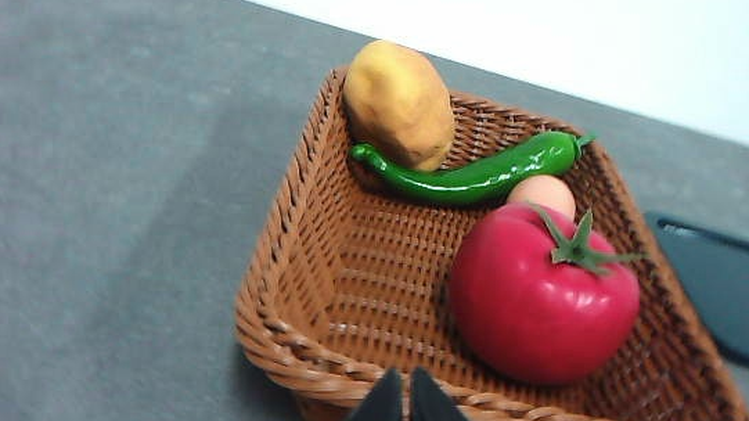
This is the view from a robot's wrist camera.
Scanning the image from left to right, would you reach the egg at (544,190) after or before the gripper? after
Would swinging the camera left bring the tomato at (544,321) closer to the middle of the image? no
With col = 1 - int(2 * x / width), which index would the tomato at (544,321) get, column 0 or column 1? column 0
